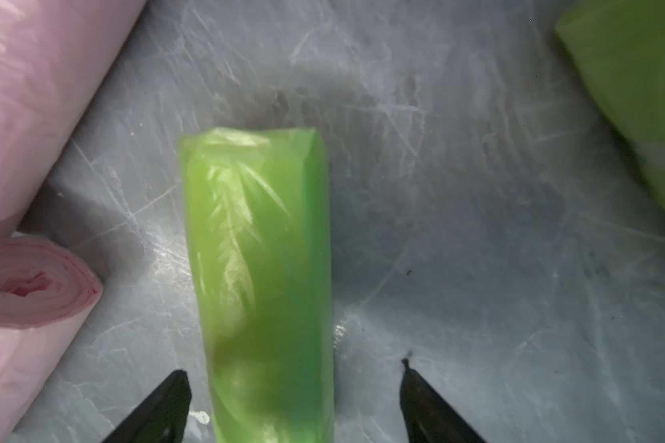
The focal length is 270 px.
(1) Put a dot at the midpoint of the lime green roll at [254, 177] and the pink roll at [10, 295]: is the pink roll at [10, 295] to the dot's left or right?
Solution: left
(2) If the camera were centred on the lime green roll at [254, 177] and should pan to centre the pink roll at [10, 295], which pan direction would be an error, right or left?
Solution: right
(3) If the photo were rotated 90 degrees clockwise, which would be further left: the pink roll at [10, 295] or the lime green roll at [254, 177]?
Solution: the pink roll
